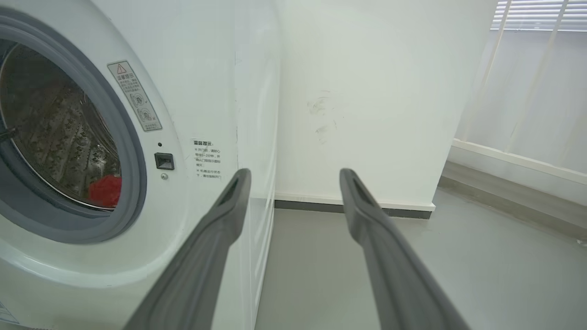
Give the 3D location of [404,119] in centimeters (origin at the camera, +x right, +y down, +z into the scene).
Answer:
(42.3, -16.3, 84.5)

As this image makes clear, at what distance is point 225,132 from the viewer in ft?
0.818

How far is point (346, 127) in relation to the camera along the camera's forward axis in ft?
2.866

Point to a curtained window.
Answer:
(531,83)

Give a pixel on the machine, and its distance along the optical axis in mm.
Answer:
(201, 92), 233 mm

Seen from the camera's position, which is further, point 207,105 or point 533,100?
point 533,100

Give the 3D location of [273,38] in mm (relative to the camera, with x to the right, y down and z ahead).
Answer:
(-38, -254, 458)

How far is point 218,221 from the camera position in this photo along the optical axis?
0.260 feet

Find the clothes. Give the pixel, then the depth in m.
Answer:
(105, 190), 0.546 m

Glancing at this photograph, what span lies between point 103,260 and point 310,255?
0.591 metres

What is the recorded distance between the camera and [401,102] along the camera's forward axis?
2.696 ft

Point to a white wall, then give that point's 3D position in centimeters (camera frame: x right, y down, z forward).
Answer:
(375, 100), at (30.8, -23.0, 82.7)

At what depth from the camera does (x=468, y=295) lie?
0.668 metres

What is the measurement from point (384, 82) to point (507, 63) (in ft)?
3.026

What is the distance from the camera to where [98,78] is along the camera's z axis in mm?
251

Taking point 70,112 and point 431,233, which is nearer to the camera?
point 70,112

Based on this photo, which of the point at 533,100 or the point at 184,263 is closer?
the point at 184,263

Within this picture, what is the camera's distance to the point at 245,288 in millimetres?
375

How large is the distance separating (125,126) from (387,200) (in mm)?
966

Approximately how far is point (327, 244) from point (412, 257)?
824 millimetres

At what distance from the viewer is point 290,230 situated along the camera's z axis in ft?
2.976
